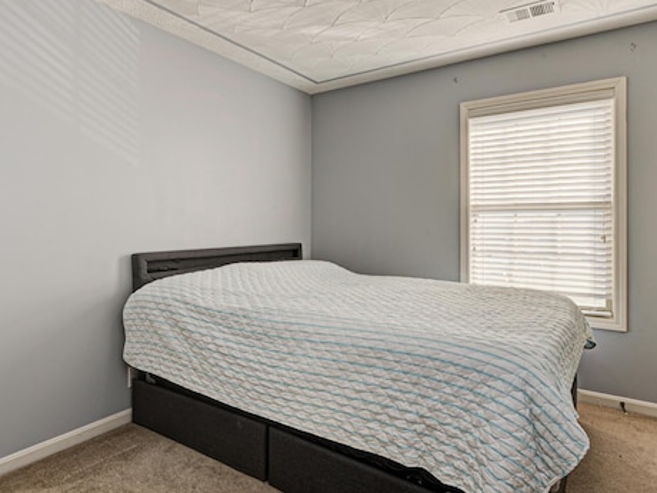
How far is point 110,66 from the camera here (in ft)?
7.75

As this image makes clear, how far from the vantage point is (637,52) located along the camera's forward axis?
2.74 m

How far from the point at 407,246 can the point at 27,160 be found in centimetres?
270

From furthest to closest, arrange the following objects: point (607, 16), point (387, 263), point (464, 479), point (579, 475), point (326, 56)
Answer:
point (387, 263) → point (326, 56) → point (607, 16) → point (579, 475) → point (464, 479)

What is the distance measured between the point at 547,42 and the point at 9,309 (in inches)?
143

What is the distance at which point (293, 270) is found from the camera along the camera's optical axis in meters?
2.86

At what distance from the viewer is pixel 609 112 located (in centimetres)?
284

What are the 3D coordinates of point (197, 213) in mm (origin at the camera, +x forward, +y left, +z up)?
(2939, 926, 233)

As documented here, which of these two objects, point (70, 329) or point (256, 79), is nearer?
point (70, 329)

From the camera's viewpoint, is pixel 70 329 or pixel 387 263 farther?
pixel 387 263

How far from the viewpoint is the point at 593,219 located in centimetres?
291

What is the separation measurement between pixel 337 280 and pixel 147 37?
1.96 metres

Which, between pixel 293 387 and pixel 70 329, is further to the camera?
pixel 70 329

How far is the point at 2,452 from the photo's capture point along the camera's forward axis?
77.7 inches

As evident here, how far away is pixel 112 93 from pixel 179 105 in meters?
0.48

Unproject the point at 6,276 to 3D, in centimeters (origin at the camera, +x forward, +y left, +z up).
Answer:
(195, 154, -14)

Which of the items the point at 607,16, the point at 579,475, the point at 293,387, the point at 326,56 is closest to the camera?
the point at 293,387

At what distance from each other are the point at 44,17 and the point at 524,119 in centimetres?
305

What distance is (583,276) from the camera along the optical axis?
2.95 m

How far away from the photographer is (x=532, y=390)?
130 cm

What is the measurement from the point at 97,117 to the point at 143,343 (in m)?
1.29

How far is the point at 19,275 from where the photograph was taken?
200 centimetres

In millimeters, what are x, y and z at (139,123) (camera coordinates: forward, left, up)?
(2528, 1168, 756)
